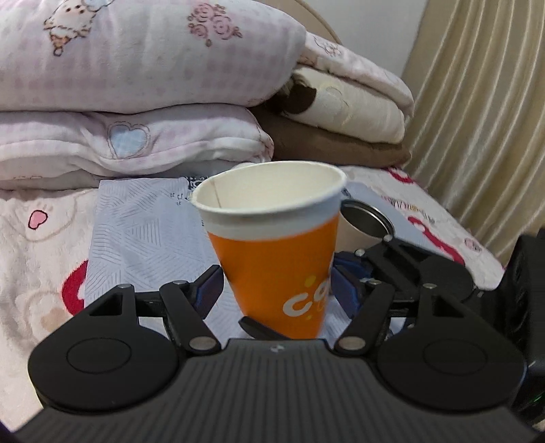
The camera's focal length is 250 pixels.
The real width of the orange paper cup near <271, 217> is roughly 6.3 cm.
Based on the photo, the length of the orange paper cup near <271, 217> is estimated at 9.5 cm.
